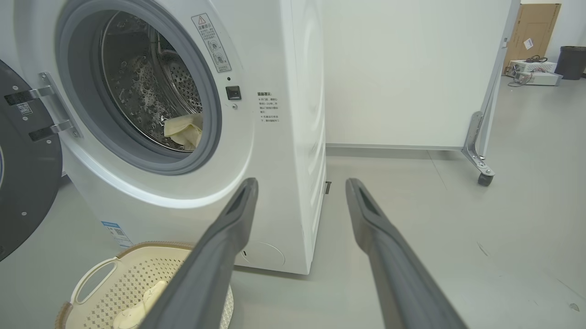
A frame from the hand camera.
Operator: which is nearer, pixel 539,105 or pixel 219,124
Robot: pixel 219,124
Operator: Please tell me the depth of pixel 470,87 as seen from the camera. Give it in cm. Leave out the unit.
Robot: 81.0
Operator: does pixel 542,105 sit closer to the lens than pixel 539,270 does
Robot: no
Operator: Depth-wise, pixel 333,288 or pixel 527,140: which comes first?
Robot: pixel 333,288
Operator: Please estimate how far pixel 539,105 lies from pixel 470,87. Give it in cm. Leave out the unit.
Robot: 142.7
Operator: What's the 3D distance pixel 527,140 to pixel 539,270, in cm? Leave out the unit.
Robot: 90.2
